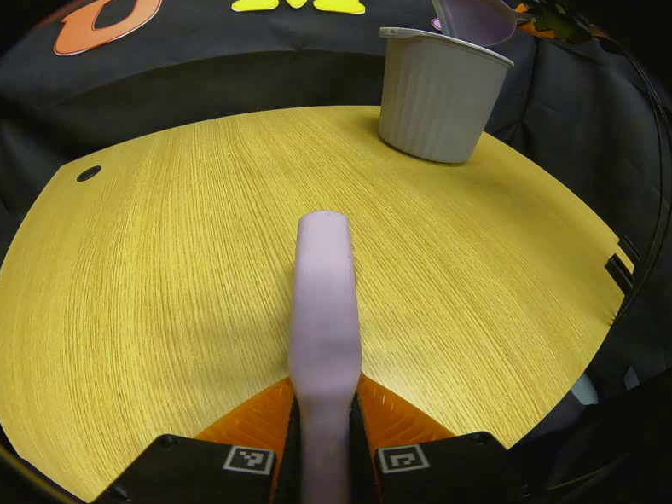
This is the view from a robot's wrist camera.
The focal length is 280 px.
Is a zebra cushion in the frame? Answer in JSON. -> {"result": false}
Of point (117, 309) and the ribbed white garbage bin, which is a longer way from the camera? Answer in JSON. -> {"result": "ribbed white garbage bin"}
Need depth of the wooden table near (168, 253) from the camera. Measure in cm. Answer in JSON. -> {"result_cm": 22.0}
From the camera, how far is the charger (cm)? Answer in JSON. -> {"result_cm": null}
